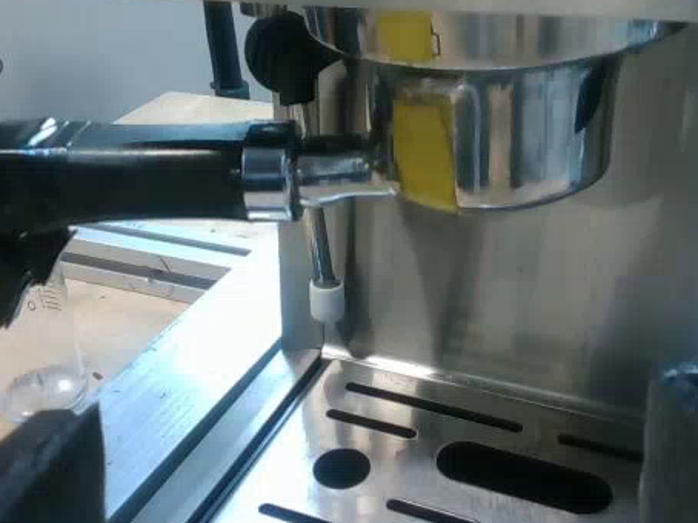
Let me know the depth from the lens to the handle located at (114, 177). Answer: 234 millimeters
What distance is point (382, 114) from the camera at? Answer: 218 millimeters
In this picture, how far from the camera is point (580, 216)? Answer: 296 millimeters
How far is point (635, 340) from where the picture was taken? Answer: 308 millimeters
